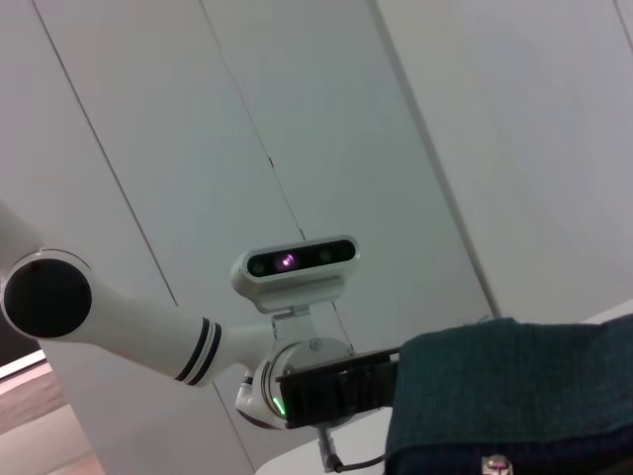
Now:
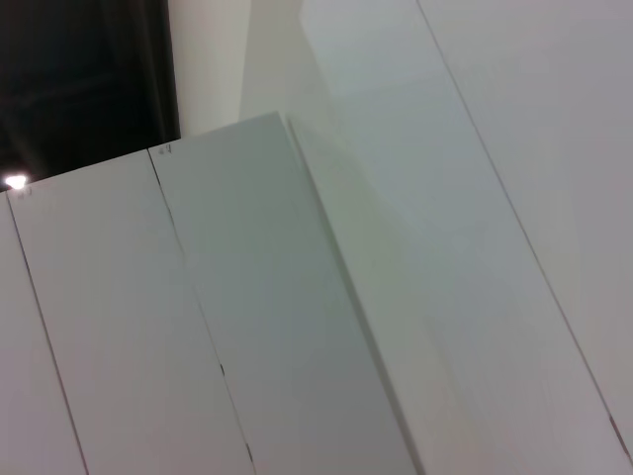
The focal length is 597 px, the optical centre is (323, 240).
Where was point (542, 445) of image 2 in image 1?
[599, 209]
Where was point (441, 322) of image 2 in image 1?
[498, 90]
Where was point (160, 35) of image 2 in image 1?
out of view
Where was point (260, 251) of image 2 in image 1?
[297, 30]
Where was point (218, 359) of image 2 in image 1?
[264, 148]
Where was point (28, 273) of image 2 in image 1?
[62, 68]
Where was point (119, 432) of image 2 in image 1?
[178, 220]
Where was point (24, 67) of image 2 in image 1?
out of view
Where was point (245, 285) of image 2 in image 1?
[285, 69]
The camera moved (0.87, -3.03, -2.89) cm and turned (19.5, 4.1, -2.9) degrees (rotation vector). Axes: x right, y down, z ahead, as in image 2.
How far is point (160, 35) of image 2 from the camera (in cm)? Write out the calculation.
Match in image 1: out of view, so can't triangulate
Depth ≈ 324.8 cm
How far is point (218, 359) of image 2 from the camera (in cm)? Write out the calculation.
Match in image 1: (264, 148)
Lens distortion: small
Corrected for the turn = (264, 148) rotated by (-19.5, -4.1, 2.9) degrees = (219, 349)
Shift in y = 349 − 359 = -10 px
Pixels from centre = 349 − 240 = 109 px
Depth = (focal length × move down − pixels from centre × move ahead) ÷ shift = (597 × (-3.03) − 109 × (-2.89)) ÷ (-10) = (-1808.91 − (-315.01)) ÷ (-10) = -1493.9 ÷ (-10) = 149.4 cm
